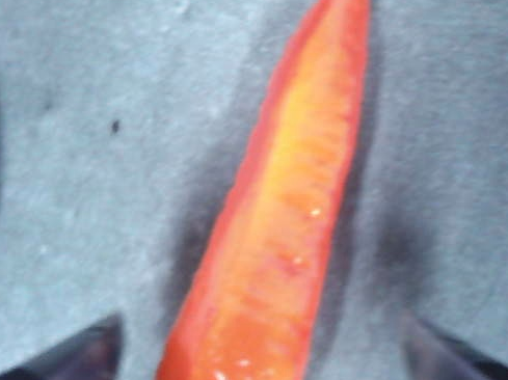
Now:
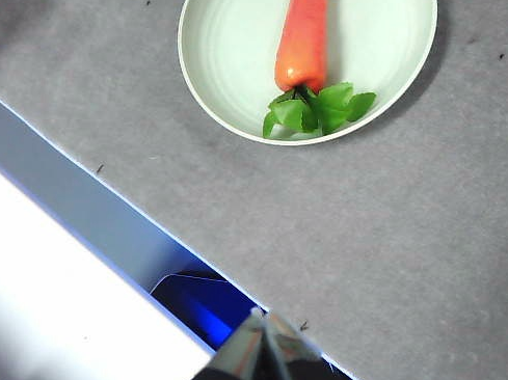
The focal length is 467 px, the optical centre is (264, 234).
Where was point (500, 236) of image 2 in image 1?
out of view
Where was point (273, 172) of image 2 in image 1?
out of view
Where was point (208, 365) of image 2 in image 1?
on the gripper
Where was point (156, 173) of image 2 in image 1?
out of view
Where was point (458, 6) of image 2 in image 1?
out of view
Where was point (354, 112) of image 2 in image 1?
out of view
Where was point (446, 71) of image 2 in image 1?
[16, 192]
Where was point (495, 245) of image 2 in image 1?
out of view
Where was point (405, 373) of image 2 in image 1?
out of view
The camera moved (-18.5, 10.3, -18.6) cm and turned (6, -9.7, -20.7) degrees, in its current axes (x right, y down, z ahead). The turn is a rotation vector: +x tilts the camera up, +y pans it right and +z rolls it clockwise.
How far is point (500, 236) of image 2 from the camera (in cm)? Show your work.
In image 1: out of view, so can't triangulate
Estimated depth ≈ 32.3 cm
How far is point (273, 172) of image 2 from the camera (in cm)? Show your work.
In image 1: out of view, so can't triangulate
Estimated depth ≈ 36.9 cm
